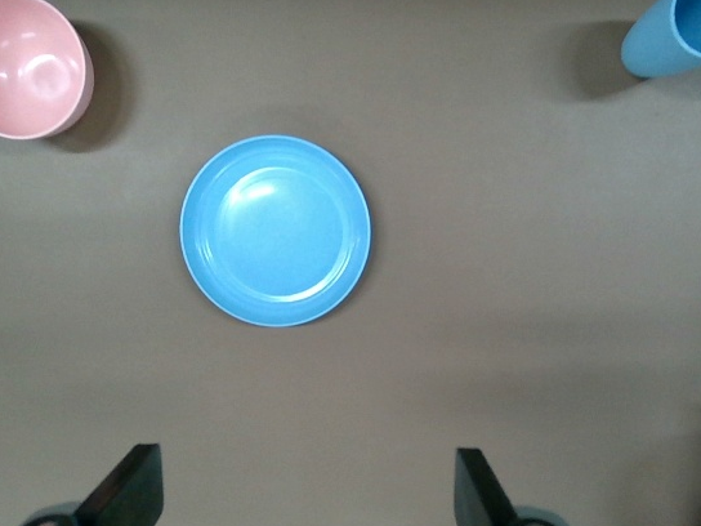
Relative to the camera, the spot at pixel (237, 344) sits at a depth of 55.3 centimetres.
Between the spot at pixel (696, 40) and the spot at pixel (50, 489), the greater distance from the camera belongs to the spot at pixel (50, 489).
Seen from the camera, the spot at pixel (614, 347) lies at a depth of 54.7 centimetres.
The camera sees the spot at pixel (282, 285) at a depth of 53.7 centimetres.
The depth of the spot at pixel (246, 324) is 55.0 centimetres.
